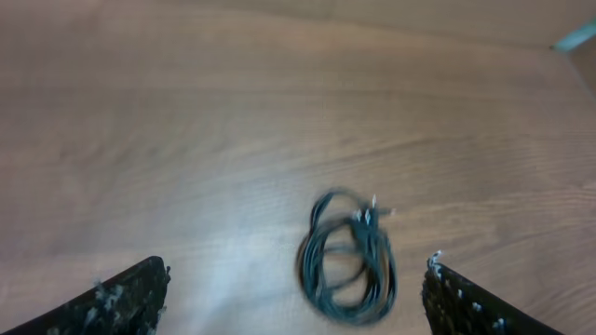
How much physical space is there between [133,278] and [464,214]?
50.9cm

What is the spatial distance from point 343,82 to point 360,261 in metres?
0.292

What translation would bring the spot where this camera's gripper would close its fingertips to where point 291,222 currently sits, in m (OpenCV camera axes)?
(-0.009, 0.036, 0.290)

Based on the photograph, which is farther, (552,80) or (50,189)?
(552,80)

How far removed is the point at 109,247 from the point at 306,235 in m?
0.220

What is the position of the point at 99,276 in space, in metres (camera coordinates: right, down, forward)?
(-0.200, 0.109, 0.300)

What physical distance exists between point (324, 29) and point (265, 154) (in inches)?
11.31

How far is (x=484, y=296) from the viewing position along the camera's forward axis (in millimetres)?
70

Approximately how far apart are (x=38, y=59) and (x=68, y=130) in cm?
10.7

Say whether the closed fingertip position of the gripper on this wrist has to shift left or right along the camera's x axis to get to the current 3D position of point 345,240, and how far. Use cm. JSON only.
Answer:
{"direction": "right", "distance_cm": 6.3}

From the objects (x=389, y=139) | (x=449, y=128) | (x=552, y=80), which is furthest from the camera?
(x=552, y=80)

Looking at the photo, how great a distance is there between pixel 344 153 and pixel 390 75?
0.206 metres

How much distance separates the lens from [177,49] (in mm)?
434

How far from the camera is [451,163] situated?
517mm

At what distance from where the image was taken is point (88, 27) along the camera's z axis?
404 mm

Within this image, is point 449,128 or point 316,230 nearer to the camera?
point 316,230

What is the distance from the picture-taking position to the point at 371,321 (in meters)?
0.367

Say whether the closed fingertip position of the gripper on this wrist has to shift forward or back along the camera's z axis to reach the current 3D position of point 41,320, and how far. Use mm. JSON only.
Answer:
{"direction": "back", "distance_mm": 38}

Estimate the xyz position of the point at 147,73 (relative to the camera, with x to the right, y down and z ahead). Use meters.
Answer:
(-0.204, -0.128, 0.404)

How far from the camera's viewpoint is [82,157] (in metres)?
0.338

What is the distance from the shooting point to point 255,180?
0.393 metres

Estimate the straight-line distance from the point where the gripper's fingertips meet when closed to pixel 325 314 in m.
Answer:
0.296

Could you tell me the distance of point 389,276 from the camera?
396 millimetres

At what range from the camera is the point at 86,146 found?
1.129ft

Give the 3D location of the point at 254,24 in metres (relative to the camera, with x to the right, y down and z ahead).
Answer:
(-0.074, -0.238, 0.500)

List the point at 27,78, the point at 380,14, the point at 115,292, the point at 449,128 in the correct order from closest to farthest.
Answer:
the point at 115,292, the point at 27,78, the point at 449,128, the point at 380,14

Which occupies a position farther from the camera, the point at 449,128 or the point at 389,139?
the point at 449,128
